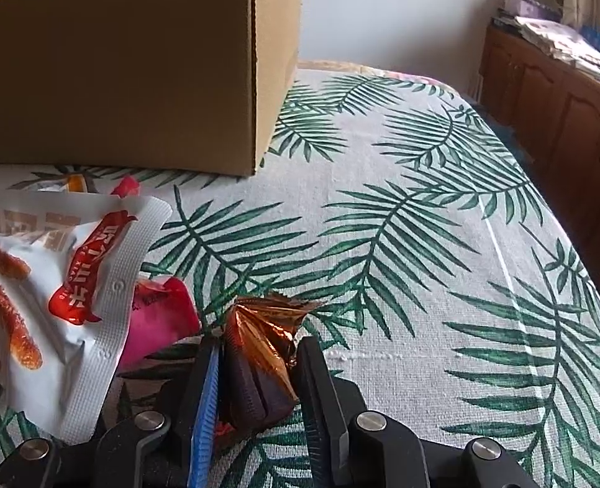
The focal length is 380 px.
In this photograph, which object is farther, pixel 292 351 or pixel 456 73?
pixel 456 73

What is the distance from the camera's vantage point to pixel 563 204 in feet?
4.023

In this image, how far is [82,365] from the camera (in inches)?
3.35

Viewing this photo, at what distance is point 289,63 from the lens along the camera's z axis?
30.3cm

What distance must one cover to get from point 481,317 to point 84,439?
0.497 ft

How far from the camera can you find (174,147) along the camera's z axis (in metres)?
0.201

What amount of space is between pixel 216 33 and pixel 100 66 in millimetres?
68

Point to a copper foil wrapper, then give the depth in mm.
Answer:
(262, 341), 108 mm

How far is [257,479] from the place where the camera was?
0.096 meters

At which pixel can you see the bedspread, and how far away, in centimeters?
[423, 275], 16.5 centimeters

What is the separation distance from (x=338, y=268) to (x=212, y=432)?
0.309 feet

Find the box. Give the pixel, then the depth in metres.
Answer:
(106, 68), 0.168 metres

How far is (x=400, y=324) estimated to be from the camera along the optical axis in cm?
14.4

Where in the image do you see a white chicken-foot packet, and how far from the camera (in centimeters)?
(20, 275), 9.3 centimeters

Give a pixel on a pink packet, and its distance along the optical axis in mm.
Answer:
(160,318), 133 mm

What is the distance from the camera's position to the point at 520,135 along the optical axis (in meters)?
1.514

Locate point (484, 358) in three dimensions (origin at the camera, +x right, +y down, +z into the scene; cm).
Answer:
(7.3, 4.4, 13.3)

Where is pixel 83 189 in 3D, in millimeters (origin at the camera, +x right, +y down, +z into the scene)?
(-122, -32, 191)

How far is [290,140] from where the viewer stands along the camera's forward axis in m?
0.253

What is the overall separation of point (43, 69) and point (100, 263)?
15.4 centimetres

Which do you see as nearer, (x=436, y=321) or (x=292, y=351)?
(x=292, y=351)

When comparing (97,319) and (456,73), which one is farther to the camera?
(456,73)
